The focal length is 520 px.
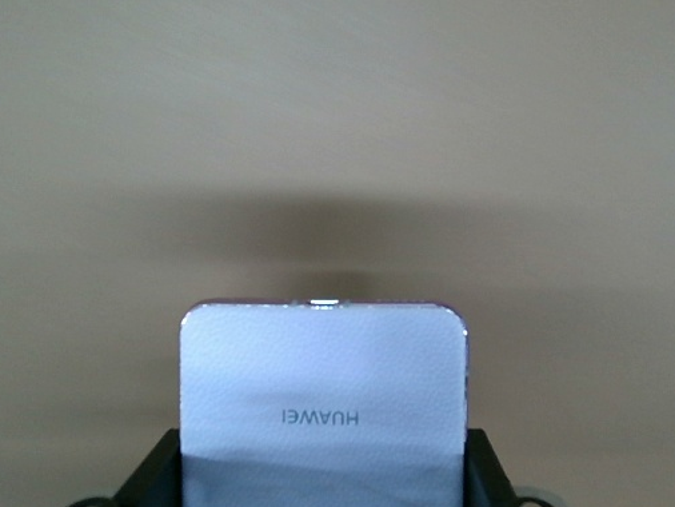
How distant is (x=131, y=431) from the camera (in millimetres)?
257

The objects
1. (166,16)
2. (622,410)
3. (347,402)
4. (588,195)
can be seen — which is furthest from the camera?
(622,410)

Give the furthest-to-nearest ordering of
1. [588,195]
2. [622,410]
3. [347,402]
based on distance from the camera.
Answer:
[622,410] → [588,195] → [347,402]

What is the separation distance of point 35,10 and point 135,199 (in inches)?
3.33

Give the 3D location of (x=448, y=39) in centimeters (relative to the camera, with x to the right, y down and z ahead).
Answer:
(4.9, -9.4, 22.3)

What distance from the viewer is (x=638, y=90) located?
0.23 metres

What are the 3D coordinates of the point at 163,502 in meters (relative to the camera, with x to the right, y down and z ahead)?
(-0.044, 0.063, 0.131)

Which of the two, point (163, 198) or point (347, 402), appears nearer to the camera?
point (347, 402)

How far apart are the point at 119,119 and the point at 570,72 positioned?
20.1 cm

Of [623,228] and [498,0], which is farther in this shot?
[623,228]

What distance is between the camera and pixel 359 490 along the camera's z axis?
0.12 meters

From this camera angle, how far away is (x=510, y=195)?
0.24m

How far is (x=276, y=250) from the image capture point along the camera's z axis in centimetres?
24.1

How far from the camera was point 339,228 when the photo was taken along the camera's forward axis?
0.24m

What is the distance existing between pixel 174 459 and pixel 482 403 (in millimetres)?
173

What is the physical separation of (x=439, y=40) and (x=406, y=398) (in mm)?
165

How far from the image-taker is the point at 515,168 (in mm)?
237

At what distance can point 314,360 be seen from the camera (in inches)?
4.87

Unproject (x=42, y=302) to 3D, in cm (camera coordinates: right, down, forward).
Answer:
(-13.5, 2.2, 24.1)

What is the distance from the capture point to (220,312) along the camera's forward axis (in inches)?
4.89

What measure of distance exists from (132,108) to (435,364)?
17.5 centimetres

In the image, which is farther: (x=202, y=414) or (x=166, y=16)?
(x=166, y=16)

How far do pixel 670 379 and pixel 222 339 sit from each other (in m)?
0.25
